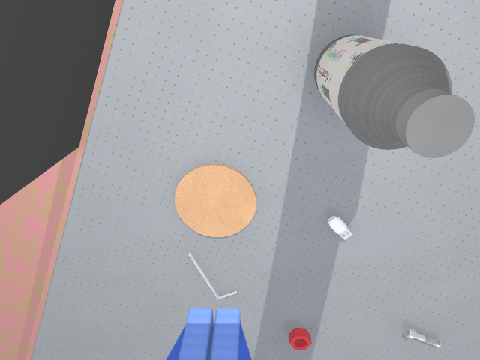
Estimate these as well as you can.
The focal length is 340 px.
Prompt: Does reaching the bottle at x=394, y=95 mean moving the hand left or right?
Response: right

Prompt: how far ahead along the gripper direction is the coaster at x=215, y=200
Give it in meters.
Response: 0.265

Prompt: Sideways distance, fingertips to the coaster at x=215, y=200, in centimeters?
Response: left by 2.9

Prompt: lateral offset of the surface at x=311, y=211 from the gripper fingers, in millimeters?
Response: right by 77

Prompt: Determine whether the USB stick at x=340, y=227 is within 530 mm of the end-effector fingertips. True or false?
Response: true

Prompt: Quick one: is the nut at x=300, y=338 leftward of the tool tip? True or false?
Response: false

